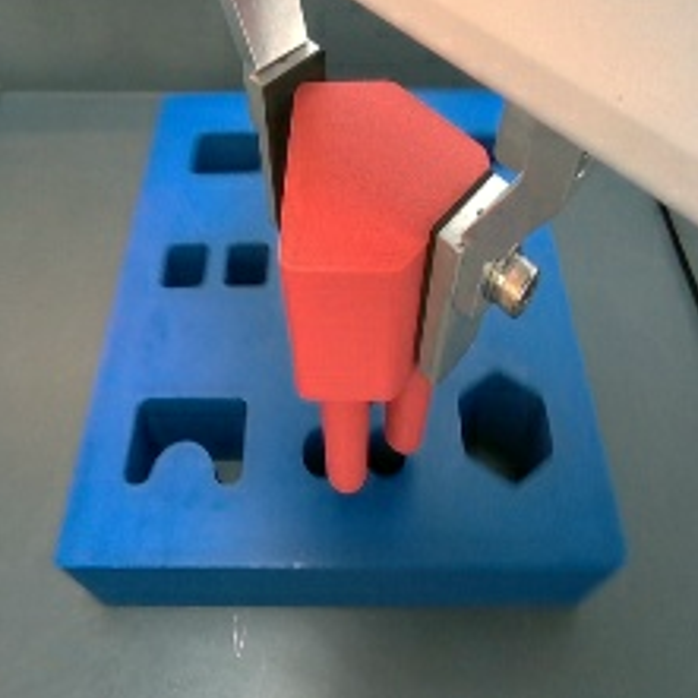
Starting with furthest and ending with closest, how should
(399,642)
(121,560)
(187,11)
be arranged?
1. (187,11)
2. (399,642)
3. (121,560)

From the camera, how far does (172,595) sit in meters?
0.217

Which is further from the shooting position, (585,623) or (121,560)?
(585,623)

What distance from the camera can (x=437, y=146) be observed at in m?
0.127

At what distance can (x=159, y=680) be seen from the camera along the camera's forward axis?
21.7 centimetres

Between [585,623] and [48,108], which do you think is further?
[48,108]

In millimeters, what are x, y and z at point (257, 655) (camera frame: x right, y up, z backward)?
(-42, -106, -223)

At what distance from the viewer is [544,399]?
225mm

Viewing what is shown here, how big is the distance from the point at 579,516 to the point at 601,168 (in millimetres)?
243

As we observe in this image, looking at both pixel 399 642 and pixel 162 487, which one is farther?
pixel 399 642

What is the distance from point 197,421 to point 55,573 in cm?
9.2

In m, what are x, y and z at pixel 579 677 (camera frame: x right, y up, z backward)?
(0.105, -0.112, -0.221)

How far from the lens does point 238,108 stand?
0.314 m

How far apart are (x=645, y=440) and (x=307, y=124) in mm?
240

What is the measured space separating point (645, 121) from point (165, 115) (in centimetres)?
30.5

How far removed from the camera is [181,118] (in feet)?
1.019

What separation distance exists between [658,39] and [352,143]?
7.8cm

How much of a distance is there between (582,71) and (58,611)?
0.266 meters

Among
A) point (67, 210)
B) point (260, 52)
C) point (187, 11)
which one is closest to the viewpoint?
point (260, 52)

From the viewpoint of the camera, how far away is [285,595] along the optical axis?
8.61 inches

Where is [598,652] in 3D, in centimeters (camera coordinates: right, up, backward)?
(11.6, -10.6, -22.5)

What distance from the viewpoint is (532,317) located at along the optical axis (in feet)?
0.805

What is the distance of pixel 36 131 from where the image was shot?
0.381 m
